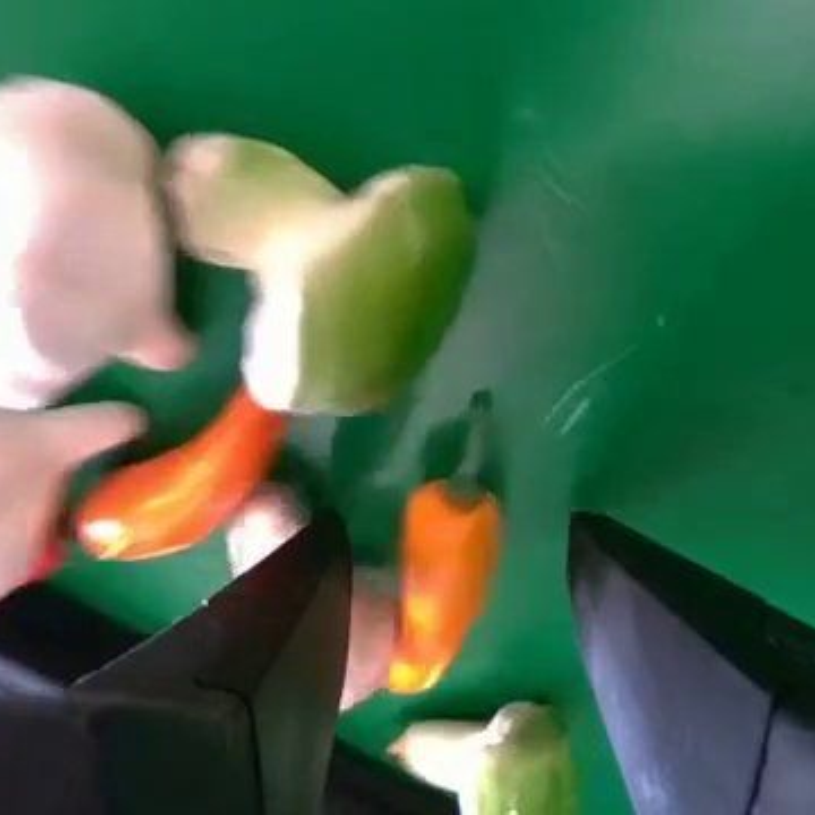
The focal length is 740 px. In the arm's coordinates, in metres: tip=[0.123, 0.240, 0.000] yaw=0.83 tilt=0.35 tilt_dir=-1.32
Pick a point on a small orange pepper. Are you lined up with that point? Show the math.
Small orange pepper: pixel (440, 576)
Going straight down, the gripper lands at: (463, 543)
Error right in the image ~ -0.002 m
Error up in the image ~ -0.001 m
Image right, in the arm's axes = (cos(yaw), sin(yaw)) = (cos(0.83), sin(0.83)) = (0.675, 0.738)
Image up, in the arm's axes = (-sin(yaw), cos(yaw)) = (-0.738, 0.675)
Move = error right * image right + error up * image up = -0.002 * (0.675, 0.738) + (-0.001) * (-0.738, 0.675) = (-0.001, -0.002) m
Target = tip + move = (0.123, 0.240) + (-0.001, -0.002) = (0.122, 0.238) m
Distance to move = sqrt((-0.001)**2 + (-0.002)**2) = 0.002 m
Lined up (within 0.02 m)? 0.002 < 0.02, so yes
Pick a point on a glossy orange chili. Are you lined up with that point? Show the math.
Glossy orange chili: pixel (175, 485)
Going straight down, the gripper lands at: (463, 543)
Error right in the image ~ -0.041 m
Error up in the image ~ 0.010 m
Image right, in the arm's axes = (cos(yaw), sin(yaw)) = (cos(0.83), sin(0.83)) = (0.675, 0.738)
Image up, in the arm's axes = (-sin(yaw), cos(yaw)) = (-0.738, 0.675)
Move = error right * image right + error up * image up = -0.041 * (0.675, 0.738) + 0.010 * (-0.738, 0.675) = (-0.035, -0.024) m
Target = tip + move = (0.123, 0.240) + (-0.035, -0.024) = (0.088, 0.216) m
Distance to move = sqrt((-0.035)**2 + (-0.024)**2) = 0.042 m
Lined up (within 0.02 m)? 0.042 >= 0.02, so no
